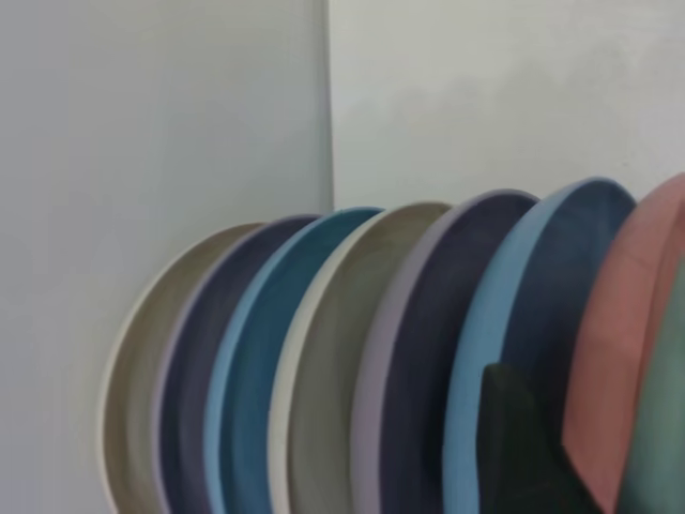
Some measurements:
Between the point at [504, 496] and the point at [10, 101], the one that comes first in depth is the point at [504, 496].
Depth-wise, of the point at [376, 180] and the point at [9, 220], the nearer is the point at [9, 220].
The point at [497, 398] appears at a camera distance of eleven centimetres.
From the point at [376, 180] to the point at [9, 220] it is twenty-three centimetres.
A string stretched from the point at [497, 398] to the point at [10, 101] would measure thirty centimetres.
